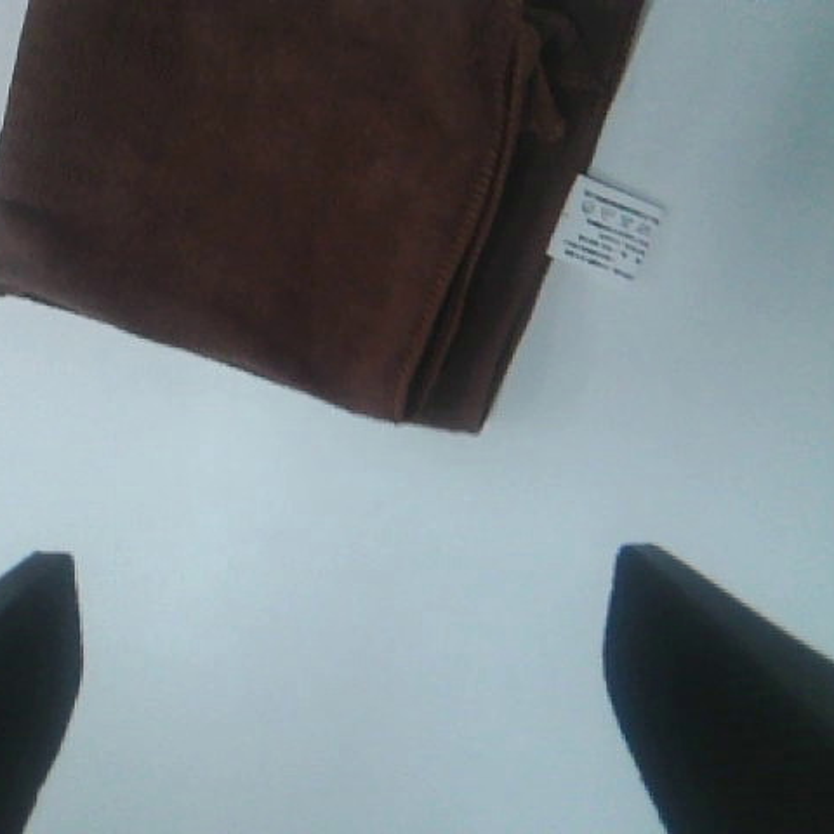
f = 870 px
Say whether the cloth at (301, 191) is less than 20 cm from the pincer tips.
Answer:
yes
